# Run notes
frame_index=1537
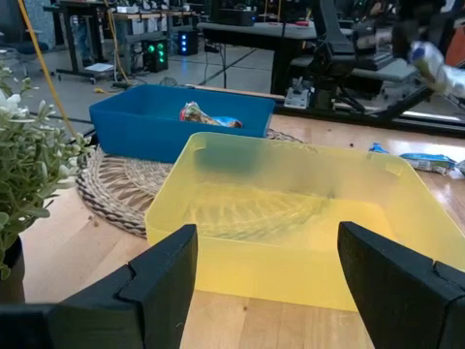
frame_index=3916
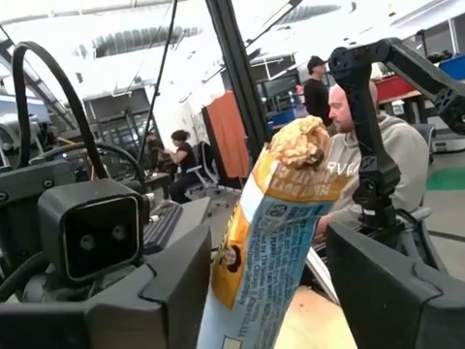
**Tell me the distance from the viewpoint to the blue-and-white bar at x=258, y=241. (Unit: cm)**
9.0 cm

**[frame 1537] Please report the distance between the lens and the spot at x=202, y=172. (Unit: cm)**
41.2 cm

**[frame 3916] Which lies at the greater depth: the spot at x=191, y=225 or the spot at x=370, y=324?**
the spot at x=191, y=225

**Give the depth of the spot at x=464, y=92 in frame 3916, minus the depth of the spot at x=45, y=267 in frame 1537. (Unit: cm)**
19.0 cm

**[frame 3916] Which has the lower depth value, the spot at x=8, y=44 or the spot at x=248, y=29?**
the spot at x=8, y=44

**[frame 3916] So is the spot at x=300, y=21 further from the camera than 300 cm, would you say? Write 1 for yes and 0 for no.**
1

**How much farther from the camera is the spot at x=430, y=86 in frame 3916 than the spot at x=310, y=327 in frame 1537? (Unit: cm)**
27.4 cm

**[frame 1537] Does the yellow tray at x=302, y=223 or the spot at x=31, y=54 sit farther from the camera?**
the spot at x=31, y=54

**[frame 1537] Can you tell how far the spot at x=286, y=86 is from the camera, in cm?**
115.4 cm

